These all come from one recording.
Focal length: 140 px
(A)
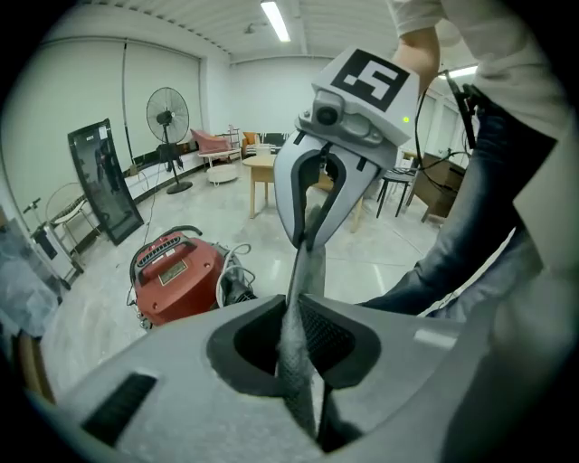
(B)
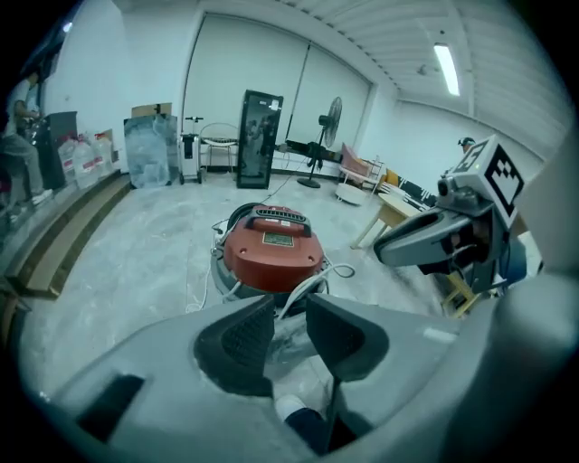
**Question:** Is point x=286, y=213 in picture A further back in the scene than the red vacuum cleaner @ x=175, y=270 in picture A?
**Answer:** no

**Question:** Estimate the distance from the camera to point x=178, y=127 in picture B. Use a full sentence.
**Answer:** The camera sees point x=178, y=127 in picture B at a depth of 1291 mm.

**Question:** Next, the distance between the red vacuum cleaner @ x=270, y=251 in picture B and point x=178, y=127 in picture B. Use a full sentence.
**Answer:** The red vacuum cleaner @ x=270, y=251 in picture B and point x=178, y=127 in picture B sit about 2282 mm from each other.

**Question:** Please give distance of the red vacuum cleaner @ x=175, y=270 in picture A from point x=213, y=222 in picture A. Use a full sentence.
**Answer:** The real-world distance between the red vacuum cleaner @ x=175, y=270 in picture A and point x=213, y=222 in picture A is approximately 977 mm.

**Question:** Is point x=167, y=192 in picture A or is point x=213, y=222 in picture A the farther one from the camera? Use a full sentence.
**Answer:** Depth comparison of point x=167, y=192 in picture A and point x=213, y=222 in picture A: the farther is point x=167, y=192 in picture A.

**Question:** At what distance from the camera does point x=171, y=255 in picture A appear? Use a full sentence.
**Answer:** Along the camera's viewing axis, point x=171, y=255 in picture A is 232 mm out.

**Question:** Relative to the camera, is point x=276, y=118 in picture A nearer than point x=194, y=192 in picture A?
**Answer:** no

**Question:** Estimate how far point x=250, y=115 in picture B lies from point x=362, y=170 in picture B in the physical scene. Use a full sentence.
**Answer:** Point x=250, y=115 in picture B lies at a distance from point x=362, y=170 in picture B of about 2219 mm.

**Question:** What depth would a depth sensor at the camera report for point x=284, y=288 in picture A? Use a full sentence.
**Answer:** Point x=284, y=288 in picture A appears at a camera distance of 672 mm.

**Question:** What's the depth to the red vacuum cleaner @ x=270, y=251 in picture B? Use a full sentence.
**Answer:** Measured from the camera, the red vacuum cleaner @ x=270, y=251 in picture B is 228 mm away.

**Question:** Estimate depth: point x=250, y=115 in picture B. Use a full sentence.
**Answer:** Point x=250, y=115 in picture B lies at roughly 1095 mm from the camera.

